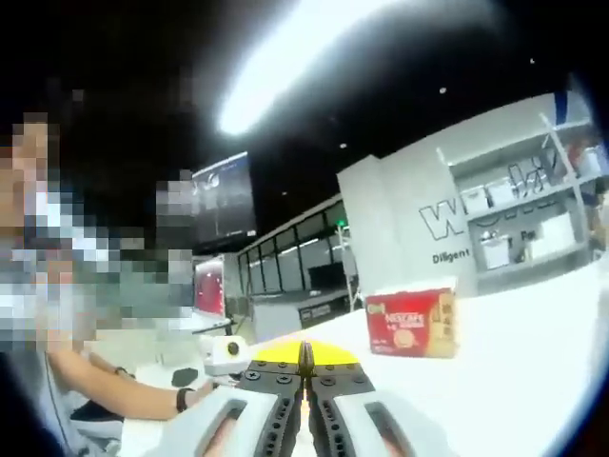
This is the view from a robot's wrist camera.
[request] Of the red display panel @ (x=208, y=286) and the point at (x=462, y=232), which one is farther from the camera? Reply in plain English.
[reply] It's the point at (x=462, y=232).
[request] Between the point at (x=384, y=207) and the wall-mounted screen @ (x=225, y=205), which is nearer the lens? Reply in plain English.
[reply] The wall-mounted screen @ (x=225, y=205) is nearer the lens.
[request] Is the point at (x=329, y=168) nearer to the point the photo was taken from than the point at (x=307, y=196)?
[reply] yes
